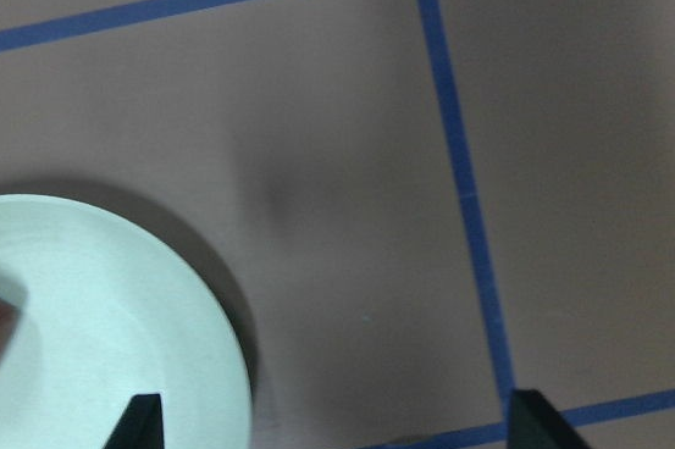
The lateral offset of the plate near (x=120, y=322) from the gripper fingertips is 0.097 m left.
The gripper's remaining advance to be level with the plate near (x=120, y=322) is 0.121 m.
